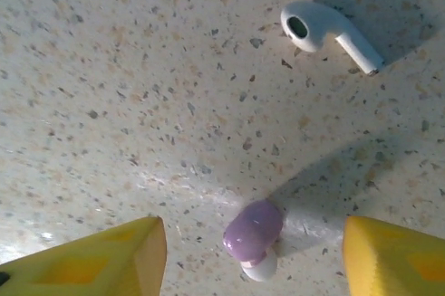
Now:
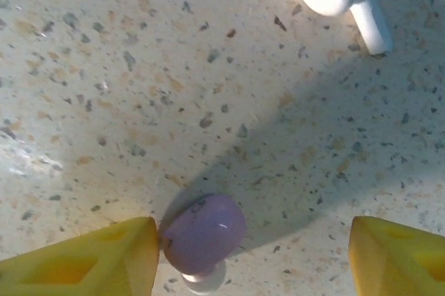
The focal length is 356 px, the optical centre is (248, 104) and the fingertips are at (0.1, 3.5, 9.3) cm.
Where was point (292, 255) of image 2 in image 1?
[341, 258]
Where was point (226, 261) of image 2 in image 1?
[283, 258]
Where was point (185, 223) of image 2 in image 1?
[238, 222]
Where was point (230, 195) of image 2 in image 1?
[275, 202]
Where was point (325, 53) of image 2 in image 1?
[329, 80]
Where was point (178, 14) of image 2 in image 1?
[215, 72]
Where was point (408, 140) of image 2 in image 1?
[434, 147]
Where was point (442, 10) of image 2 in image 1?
[436, 20]
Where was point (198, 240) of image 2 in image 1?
[247, 235]
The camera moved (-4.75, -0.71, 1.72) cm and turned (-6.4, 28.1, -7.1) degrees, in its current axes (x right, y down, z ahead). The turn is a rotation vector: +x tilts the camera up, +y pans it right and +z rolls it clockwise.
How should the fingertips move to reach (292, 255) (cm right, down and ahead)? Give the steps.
Match in image 1: (341, 258)
Lens distortion: small
Without the rotation = (341, 258) rotated by (6.4, -28.1, 7.1) degrees = (146, 212)
Shift in x = 146 − 292 = -146 px
Pixels from centre = 146 − 248 = -102 px
Depth = (focal length × move right − pixels from centre × move ahead) / shift = (356 × (-4.75) − (-102) × 1.72) / (-146) = (-1691 − (-175.44)) / (-146) = -1515.56 / (-146) = 10.4 cm
Right of the camera = (x − centre x) × depth / focal length = (292 − 248) × 10.4 / 356 = 1.3 cm
Down from the camera = (y − centre y) × depth / focal length = (255 − 104) × 10.4 / 356 = 4.4 cm
Offset = (right, down, depth) − fingertips = (1.3, 4.4, 10.4) − (0.1, 3.5, 9.3) = (1.2, 0.9, 1.1) cm
If I closed now, would that point be between the fingertips? maybe
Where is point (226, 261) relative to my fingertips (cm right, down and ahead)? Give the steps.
Match in image 1: (283, 258)
Lens distortion: small
Without the rotation = (283, 258) rotated by (6.4, -28.1, 7.1) degrees = (85, 215)
Shift in x = 85 − 226 = -141 px
Pixels from centre = 85 − 248 = -163 px
Depth = (focal length × move right − pixels from centre × move ahead) / shift = (356 × (-4.75) − (-163) × 1.72) / (-141) = (-1691 − (-280.36)) / (-141) = -1410.64 / (-141) = 10.0 cm
Right of the camera = (x − centre x) × depth / focal length = (226 − 248) × 10.0 / 356 = -0.6 cm
Down from the camera = (y − centre y) × depth / focal length = (261 − 104) × 10.0 / 356 = 4.4 cm
Offset = (right, down, depth) − fingertips = (-0.6, 4.4, 10.0) − (0.1, 3.5, 9.3) = (-0.7, 0.9, 0.7) cm
If I closed now, would that point be between the fingertips? maybe
